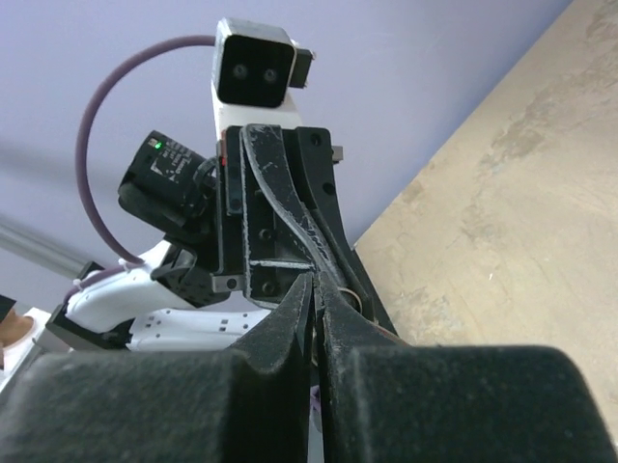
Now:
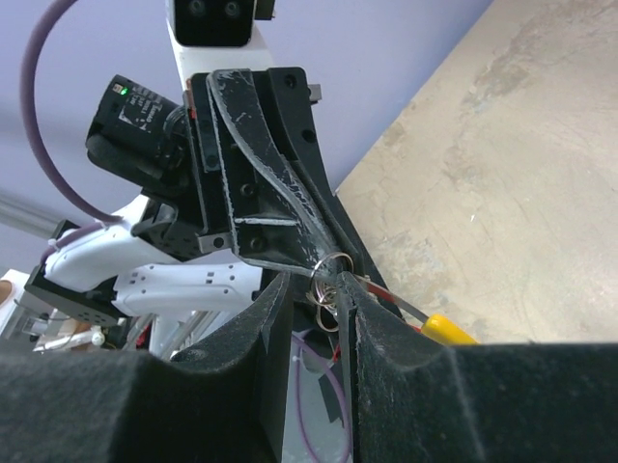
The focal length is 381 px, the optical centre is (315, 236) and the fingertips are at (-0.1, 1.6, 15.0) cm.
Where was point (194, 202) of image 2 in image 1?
[213, 248]
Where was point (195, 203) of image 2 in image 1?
[214, 247]
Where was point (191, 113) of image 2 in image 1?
[222, 160]
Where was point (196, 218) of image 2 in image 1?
[213, 265]
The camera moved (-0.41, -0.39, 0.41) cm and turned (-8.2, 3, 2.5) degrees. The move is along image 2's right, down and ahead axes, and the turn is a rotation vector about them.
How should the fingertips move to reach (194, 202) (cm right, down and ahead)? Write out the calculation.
In image 1: (213, 248)
Lens distortion: small
Corrected for the turn = (213, 248) rotated by (8.2, -3, -2.5) degrees = (190, 198)
Shift in x = 190 - 194 = -4 px, too small to triangulate
Depth by eye ≈ 30.9 cm
Right of the camera = (x - centre x) × depth / focal length = (194 - 315) × 30.9 / 381 = -9.8 cm
Down from the camera = (y - centre y) × depth / focal length = (202 - 236) × 30.9 / 381 = -2.8 cm
Offset = (right, down, depth) - fingertips = (-9.8, -2.8, 30.9) - (-0.1, 1.6, 15.0) = (-9.7, -4.4, 15.9) cm
Is that point where the fingertips would close? no
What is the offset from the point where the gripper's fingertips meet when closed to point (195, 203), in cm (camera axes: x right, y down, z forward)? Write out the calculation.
In image 1: (214, 247)
Lens distortion: small
Corrected for the turn = (214, 247) rotated by (8.2, -3, -2.5) degrees = (191, 197)
Shift in y = 197 - 203 = -6 px, too small to triangulate
Depth by eye ≈ 30.9 cm
Right of the camera = (x - centre x) × depth / focal length = (195 - 315) × 30.9 / 381 = -9.7 cm
Down from the camera = (y - centre y) × depth / focal length = (203 - 236) × 30.9 / 381 = -2.7 cm
Offset = (right, down, depth) - fingertips = (-9.7, -2.7, 30.9) - (-0.1, 1.6, 15.0) = (-9.6, -4.3, 15.9) cm
Is that point where the fingertips would close? no
